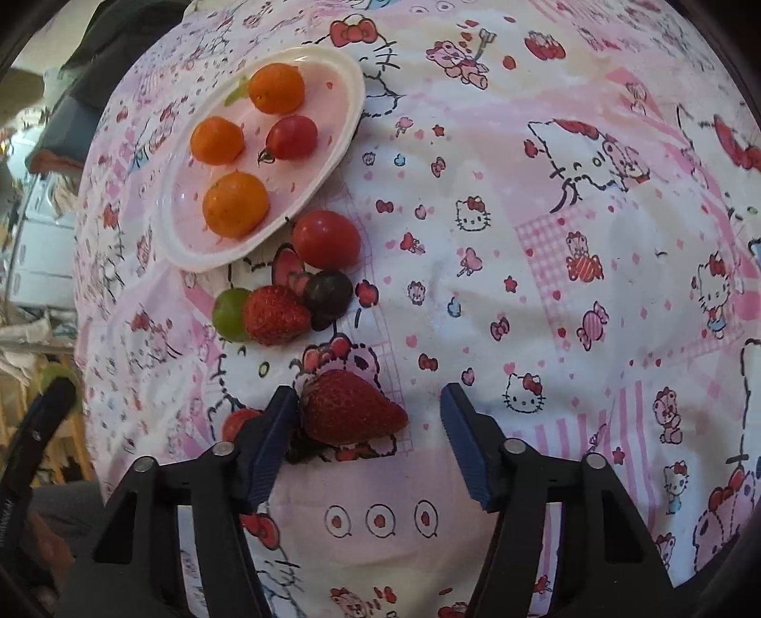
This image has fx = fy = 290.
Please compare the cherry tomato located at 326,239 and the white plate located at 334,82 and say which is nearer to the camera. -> The cherry tomato is in front.
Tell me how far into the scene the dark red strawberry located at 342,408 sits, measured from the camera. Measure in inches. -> The dark red strawberry located at 342,408 sits about 4.3 inches away.
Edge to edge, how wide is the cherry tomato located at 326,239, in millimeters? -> It measures about 33 millimeters.
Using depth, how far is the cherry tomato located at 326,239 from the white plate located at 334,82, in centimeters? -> About 13.2 centimeters apart.
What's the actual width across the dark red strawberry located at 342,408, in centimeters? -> The dark red strawberry located at 342,408: about 3.5 centimeters.
